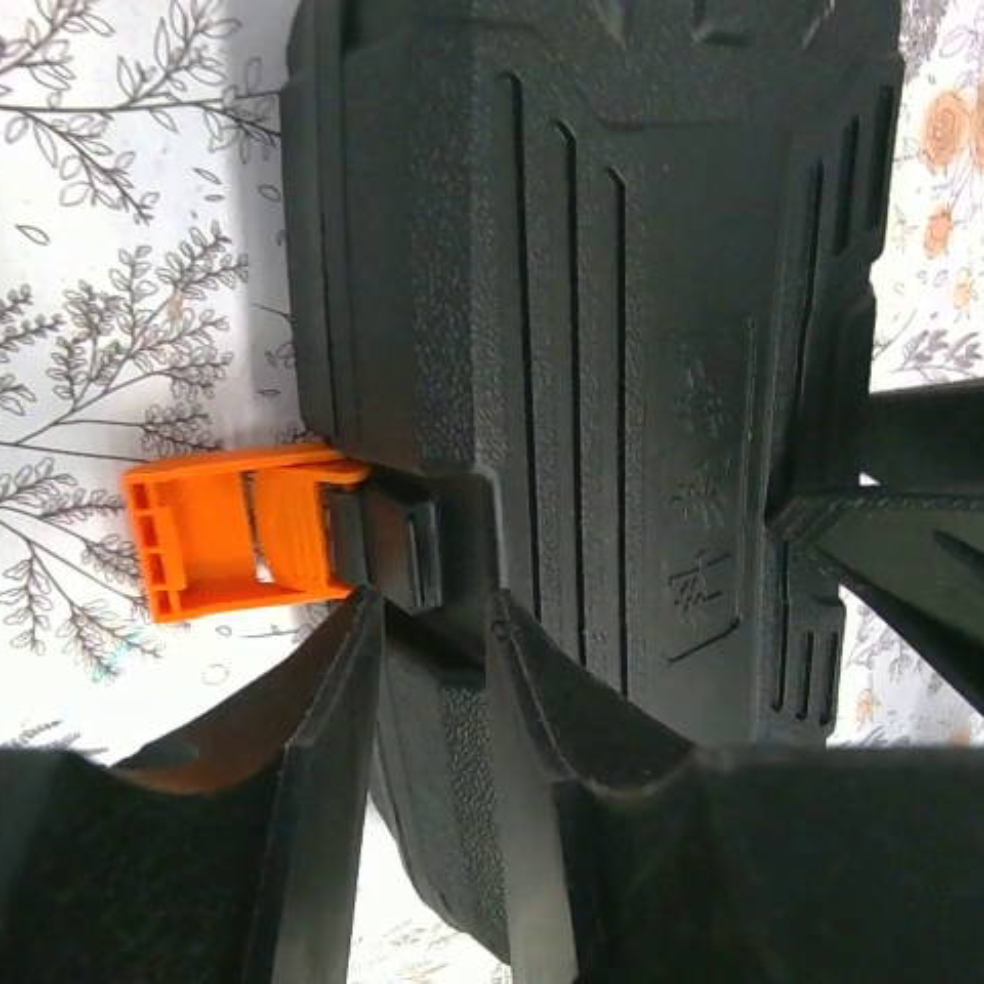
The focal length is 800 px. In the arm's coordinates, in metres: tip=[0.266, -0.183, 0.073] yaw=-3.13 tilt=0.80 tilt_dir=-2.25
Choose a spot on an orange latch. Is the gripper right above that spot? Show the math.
Orange latch: at (224, 517)
Spot straight below the gripper: (387, 575)
Error right in the image ≈ -0.022 m
Error up in the image ≈ 0.007 m
Image right, in the arm's axes = (cos(yaw), sin(yaw)) = (cos(-3.13), sin(-3.13)) = (-1.000, -0.012)
Image up, in the arm's axes = (-sin(yaw), cos(yaw)) = (0.012, -1.000)
Move = error right × image right + error up × image up = -0.022 × (-1.000, -0.012) + 0.007 × (0.012, -1.000) = (0.022, -0.007) m
New position = tip + move = (0.266, -0.183) + (0.022, -0.007) = (0.288, -0.190) m
Distance to move = √(0.022² + (-0.007)²) = 0.023 m
Lined up (within 0.02 m)? 0.023 ≥ 0.02, so no
